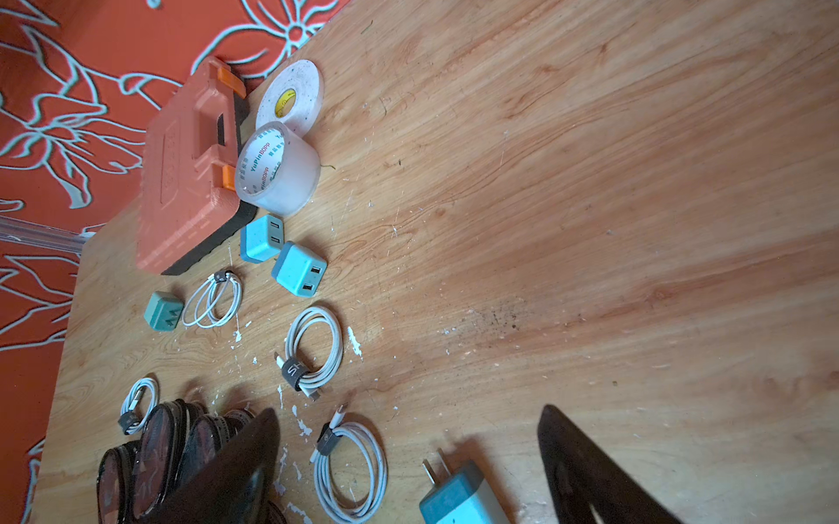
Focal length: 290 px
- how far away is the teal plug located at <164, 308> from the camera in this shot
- Looks like 40.9 centimeters.
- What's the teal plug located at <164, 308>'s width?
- The teal plug located at <164, 308>: about 4.6 centimeters.
